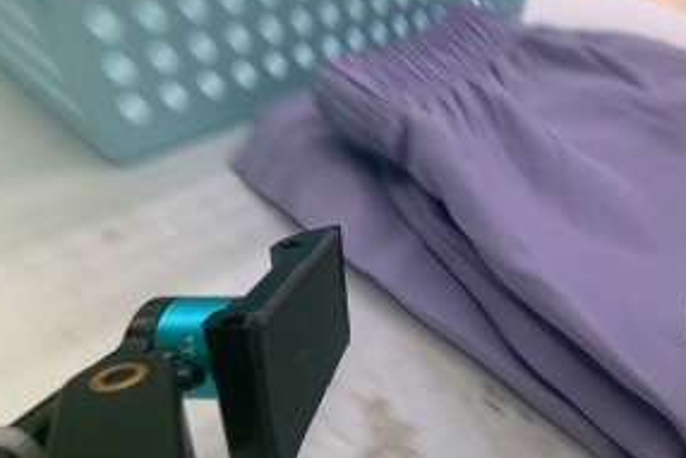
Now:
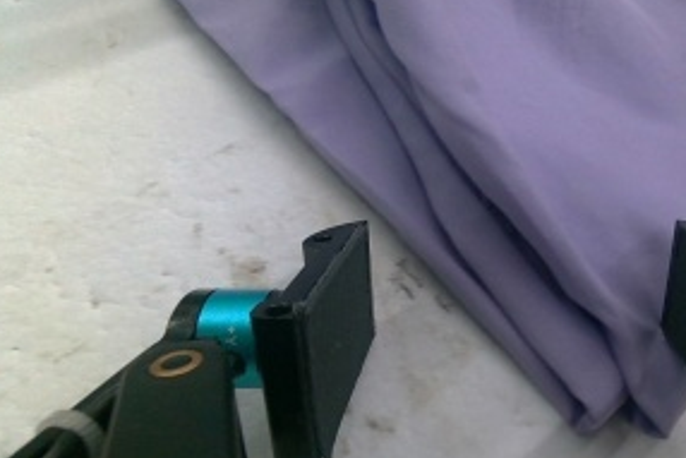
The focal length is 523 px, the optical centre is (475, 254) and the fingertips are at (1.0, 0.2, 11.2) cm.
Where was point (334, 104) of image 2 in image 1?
[417, 276]
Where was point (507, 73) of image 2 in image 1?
[542, 238]
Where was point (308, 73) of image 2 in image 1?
[393, 256]
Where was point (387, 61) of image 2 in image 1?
[453, 239]
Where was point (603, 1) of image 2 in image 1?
[595, 178]
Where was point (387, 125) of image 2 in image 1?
[460, 287]
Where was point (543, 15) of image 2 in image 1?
[557, 193]
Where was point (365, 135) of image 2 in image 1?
[448, 296]
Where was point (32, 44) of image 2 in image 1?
[188, 258]
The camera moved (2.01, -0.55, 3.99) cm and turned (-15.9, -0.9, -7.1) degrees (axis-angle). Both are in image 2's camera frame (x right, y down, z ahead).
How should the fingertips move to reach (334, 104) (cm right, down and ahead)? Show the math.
Same point in image 1: (417, 276)
Lens distortion: small
With the camera's turn undone = (417, 276) rotated by (15.9, 0.9, 7.1) degrees = (431, 122)
Parallax in x = 431 - 334 = 97 px
Pixels from centre = 431 - 475 = -44 px
Depth = (focal length * move right - pixels from centre * move ahead) / parallax = (523 * 2.01 - (-44) * 3.99) / 97 = (1051.23 - (-175.56)) / 97 = 1226.79 / 97 = 12.6 cm
Right of the camera = (x - centre x) * depth / focal length = (334 - 475) * 12.6 / 523 = -3.4 cm
Down from the camera = (y - centre y) * depth / focal length = (104 - 254) * 12.6 / 523 = -3.6 cm
Offset = (right, down, depth) - fingertips = (-3.4, -3.6, 12.6) - (1.0, 0.2, 11.2) = (-4.4, -3.8, 1.4) cm
Between the fingers? no
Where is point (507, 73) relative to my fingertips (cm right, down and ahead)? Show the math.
Same point in image 1: (542, 238)
Lens distortion: small
With the camera's turn undone = (542, 238) rotated by (15.9, 0.9, 7.1) degrees = (565, 97)
Parallax in x = 565 - 507 = 58 px
Pixels from centre = 565 - 475 = 90 px
Depth = (focal length * move right - pixels from centre * move ahead) / parallax = (523 * 2.01 - 90 * 3.99) / 58 = (1051.23 - 359.1) / 58 = 692.13 / 58 = 11.9 cm
Right of the camera = (x - centre x) * depth / focal length = (507 - 475) * 11.9 / 523 = 0.7 cm
Down from the camera = (y - centre y) * depth / focal length = (73 - 254) * 11.9 / 523 = -4.1 cm
Offset = (right, down, depth) - fingertips = (0.7, -4.1, 11.9) - (1.0, 0.2, 11.2) = (-0.3, -4.3, 0.7) cm
Between the fingers? no
